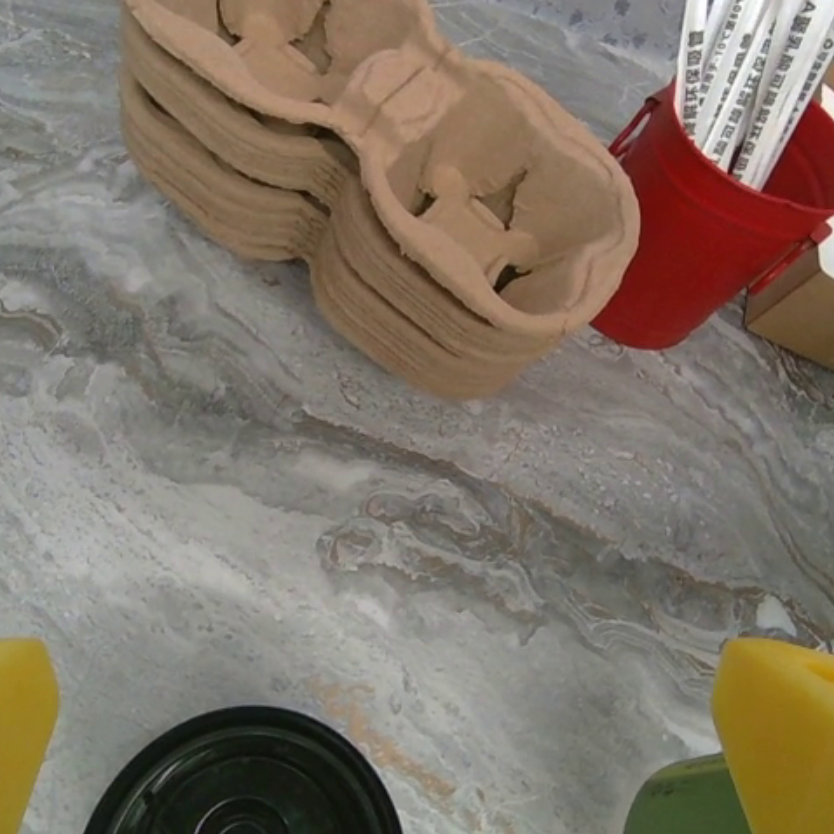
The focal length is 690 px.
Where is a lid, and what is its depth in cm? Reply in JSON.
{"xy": [245, 782], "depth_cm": 21.2}
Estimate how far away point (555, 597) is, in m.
0.313
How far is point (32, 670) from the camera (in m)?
0.088
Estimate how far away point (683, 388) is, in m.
0.383
